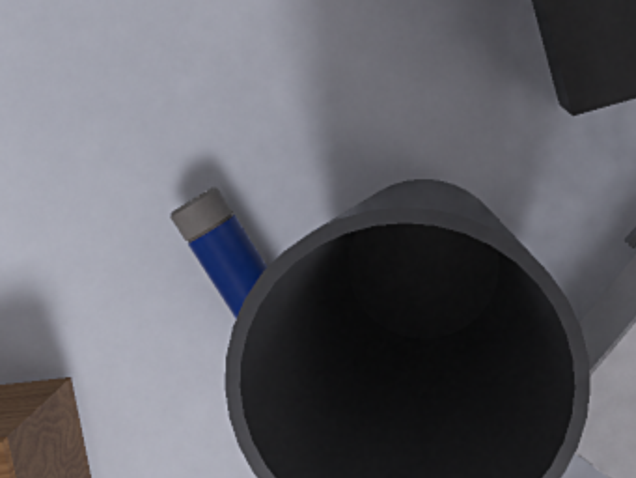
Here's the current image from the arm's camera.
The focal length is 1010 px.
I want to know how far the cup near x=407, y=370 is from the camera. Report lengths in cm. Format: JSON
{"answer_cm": 27.4}
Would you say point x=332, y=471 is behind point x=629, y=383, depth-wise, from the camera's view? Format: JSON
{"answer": false}
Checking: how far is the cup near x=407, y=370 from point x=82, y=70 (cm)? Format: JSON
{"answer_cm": 12.5}
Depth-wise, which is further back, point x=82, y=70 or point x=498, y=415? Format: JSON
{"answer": "point x=82, y=70"}
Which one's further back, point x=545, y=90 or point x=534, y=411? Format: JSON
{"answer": "point x=545, y=90"}
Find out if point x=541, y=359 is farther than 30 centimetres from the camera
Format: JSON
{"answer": false}
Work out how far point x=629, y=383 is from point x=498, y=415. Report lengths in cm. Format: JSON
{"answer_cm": 4.4}
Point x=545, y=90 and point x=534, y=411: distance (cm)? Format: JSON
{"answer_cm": 10.2}
